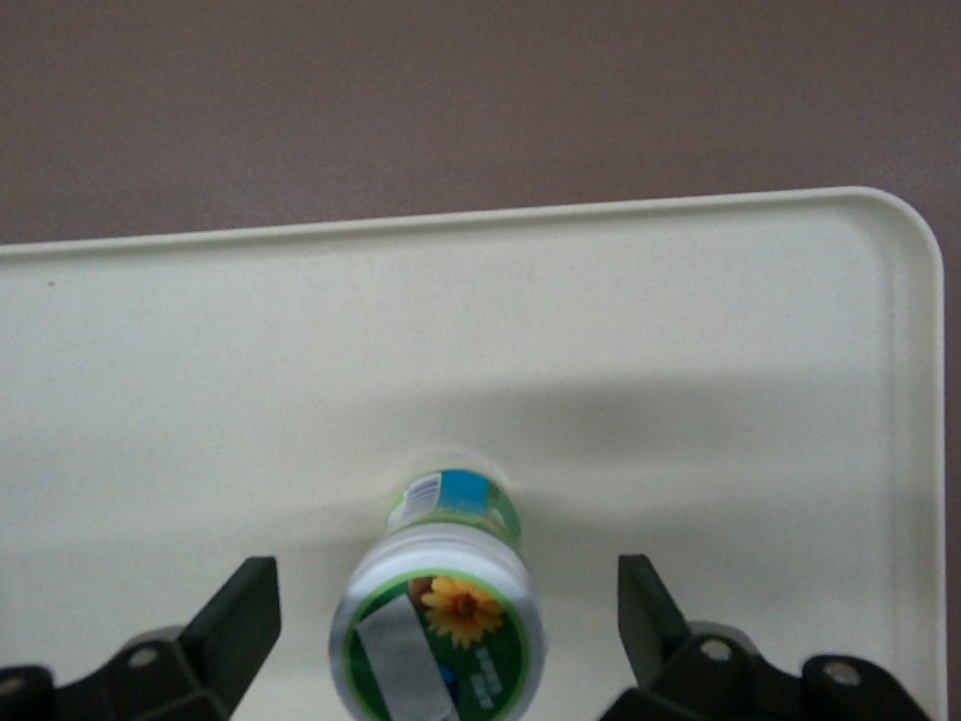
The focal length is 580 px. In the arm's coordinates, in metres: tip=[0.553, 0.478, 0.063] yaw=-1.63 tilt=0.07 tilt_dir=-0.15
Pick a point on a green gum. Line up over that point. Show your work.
Green gum: pixel (440, 622)
Spot straight below the gripper: (451, 560)
Error right in the picture ≈ -0.002 m
Error up in the picture ≈ -0.010 m
Picture right, in the arm's axes = (cos(yaw), sin(yaw)) = (cos(-1.63), sin(-1.63)) = (-0.059, -0.998)
Picture up, in the arm's axes = (-sin(yaw), cos(yaw)) = (0.998, -0.059)
Move = error right · picture right + error up · picture up = -0.002 · (-0.059, -0.998) + (-0.010) · (0.998, -0.059) = (-0.010, 0.003) m
Target = tip + move = (0.553, 0.478) + (-0.010, 0.003) = (0.543, 0.481) m
Length of the move = √((-0.010)² + 0.003²) = 0.010 m
Lined up before the move (within 0.02 m)? 0.010 < 0.02, so yes
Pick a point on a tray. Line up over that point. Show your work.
Tray: pixel (843, 451)
Spot straight below the gripper: (451, 560)
Error right in the picture ≈ 0.150 m
Error up in the picture ≈ 0.011 m
Picture right, in the arm's axes = (cos(yaw), sin(yaw)) = (cos(-1.63), sin(-1.63)) = (-0.059, -0.998)
Picture up, in the arm's axes = (-sin(yaw), cos(yaw)) = (0.998, -0.059)
Move = error right · picture right + error up · picture up = 0.150 · (-0.059, -0.998) + 0.011 · (0.998, -0.059) = (0.002, -0.150) m
Target = tip + move = (0.553, 0.478) + (0.002, -0.150) = (0.555, 0.328) m
Length of the move = √(0.002² + (-0.150)²) = 0.150 m
Lined up before the move (within 0.02 m)? 0.150 ≥ 0.02, so no
